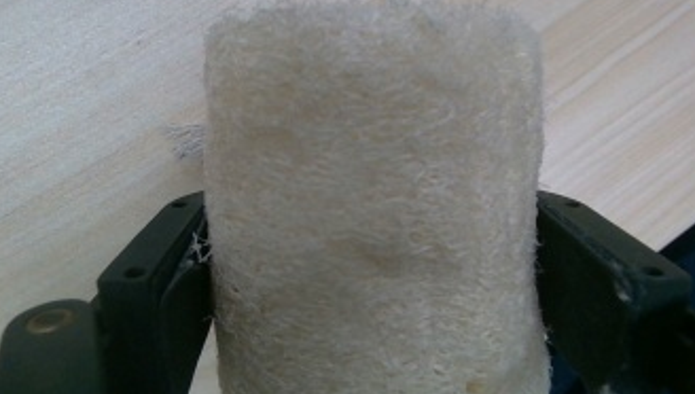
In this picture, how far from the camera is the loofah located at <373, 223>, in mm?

about 69 millimeters

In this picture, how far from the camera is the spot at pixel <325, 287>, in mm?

about 71 millimeters

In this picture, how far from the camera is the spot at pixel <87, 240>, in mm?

about 129 millimeters

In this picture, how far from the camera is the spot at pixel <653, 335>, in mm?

about 68 millimeters

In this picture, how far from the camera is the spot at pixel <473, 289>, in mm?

about 72 millimeters

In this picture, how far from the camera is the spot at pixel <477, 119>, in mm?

about 68 millimeters

